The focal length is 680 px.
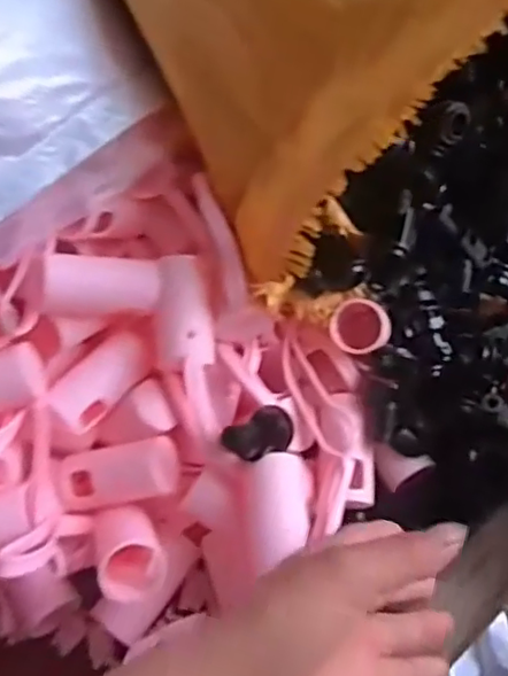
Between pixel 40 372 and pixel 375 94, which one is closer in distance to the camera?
pixel 375 94

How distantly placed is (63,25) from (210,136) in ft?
0.317

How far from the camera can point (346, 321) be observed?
428 millimetres

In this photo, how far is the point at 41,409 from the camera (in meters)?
0.366

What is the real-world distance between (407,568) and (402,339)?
17.7cm

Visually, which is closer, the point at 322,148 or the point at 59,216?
the point at 322,148

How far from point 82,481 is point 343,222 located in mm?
212

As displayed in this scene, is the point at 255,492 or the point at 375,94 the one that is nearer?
the point at 375,94

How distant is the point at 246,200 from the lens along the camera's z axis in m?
0.366

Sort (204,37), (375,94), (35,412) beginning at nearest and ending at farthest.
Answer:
(375,94)
(204,37)
(35,412)

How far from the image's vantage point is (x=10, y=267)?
35.5cm

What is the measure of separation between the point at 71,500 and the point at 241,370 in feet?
0.395

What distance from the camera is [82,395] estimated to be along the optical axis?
377mm

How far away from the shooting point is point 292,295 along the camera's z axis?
1.274ft

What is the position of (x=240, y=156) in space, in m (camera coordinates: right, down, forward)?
(-0.007, -0.098, 0.357)

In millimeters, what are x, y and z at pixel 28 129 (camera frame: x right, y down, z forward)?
(-111, -104, 332)

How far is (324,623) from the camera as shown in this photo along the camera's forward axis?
0.247 m

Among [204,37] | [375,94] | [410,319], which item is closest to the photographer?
[375,94]

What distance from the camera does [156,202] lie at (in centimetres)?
40.3

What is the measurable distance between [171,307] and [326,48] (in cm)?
15.8

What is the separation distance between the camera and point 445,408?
0.406 metres

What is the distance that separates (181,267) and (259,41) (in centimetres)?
12.6

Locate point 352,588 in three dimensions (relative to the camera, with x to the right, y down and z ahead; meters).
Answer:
(0.036, 0.090, 0.251)
